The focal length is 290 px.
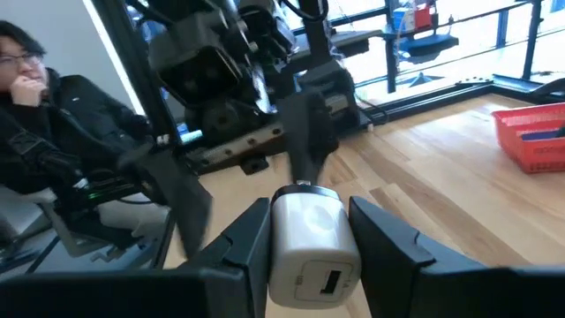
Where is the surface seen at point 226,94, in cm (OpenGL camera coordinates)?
(-4.4, 4.6, -20.3)

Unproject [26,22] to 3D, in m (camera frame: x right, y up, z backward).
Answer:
(-2.181, 1.134, -2.355)

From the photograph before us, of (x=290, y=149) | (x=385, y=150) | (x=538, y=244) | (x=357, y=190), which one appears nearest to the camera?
(x=290, y=149)

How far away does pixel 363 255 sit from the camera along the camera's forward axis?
88mm

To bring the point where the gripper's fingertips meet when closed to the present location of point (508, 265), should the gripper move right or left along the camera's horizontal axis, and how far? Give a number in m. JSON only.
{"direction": "right", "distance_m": 0.210}

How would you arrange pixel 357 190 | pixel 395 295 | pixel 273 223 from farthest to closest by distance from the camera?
pixel 357 190
pixel 273 223
pixel 395 295

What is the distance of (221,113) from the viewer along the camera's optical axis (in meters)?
0.206

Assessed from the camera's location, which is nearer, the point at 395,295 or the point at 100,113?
the point at 395,295

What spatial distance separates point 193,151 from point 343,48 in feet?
3.092

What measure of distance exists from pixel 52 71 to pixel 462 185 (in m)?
1.432

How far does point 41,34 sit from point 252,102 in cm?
319.1

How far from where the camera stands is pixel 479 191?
38.8 cm

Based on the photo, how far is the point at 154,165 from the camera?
0.197m

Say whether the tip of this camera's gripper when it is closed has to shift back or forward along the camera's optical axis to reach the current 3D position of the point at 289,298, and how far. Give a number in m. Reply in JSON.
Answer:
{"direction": "back", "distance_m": 0.018}

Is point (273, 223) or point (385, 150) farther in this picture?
point (385, 150)

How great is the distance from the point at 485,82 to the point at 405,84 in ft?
8.641

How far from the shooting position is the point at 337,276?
0.088 meters

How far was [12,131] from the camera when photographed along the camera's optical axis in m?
0.507

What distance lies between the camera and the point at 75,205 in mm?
611

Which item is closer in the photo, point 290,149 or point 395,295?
point 395,295

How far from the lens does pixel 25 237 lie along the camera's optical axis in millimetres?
2266

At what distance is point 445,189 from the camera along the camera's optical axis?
408 mm

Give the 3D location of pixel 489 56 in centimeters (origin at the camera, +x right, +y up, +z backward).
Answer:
(239.7, 122.9, -337.6)

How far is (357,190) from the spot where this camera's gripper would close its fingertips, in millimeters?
359

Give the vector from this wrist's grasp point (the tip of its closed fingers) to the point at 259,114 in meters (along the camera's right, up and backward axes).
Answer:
(-0.031, 0.051, -0.100)

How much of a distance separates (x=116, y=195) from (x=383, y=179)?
56.1cm

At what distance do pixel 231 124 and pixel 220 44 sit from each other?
55mm
